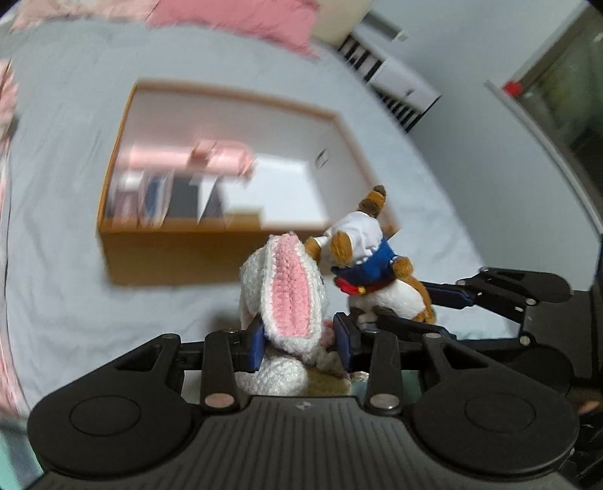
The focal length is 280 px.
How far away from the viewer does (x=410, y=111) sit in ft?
4.124

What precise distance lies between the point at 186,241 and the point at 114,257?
6.6 cm

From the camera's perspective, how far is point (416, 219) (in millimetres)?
554

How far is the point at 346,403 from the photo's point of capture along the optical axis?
0.199 ft

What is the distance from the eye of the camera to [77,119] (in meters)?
0.296

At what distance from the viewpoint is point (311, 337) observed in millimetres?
126

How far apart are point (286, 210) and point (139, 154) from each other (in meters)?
0.220

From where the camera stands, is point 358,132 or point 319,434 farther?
point 358,132

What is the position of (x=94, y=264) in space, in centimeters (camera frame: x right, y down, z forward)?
(-21.5, 1.1, 23.4)

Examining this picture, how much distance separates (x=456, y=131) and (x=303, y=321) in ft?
4.933

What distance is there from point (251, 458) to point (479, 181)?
148.5 centimetres

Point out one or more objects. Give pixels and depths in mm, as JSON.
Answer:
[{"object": "cardboard box", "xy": [188, 256], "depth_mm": 229}, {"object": "white crocheted rabbit", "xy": [286, 290], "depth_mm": 130}, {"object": "pale blue sheet", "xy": [68, 286], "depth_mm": 208}]

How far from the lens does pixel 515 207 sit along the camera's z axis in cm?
102.9

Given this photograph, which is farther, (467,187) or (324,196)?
(467,187)

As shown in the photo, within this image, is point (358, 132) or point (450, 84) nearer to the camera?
point (358, 132)

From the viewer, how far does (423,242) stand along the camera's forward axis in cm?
52.1

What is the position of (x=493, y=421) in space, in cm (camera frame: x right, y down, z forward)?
(4.4, 3.8, 4.4)

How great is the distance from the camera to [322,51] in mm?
1014
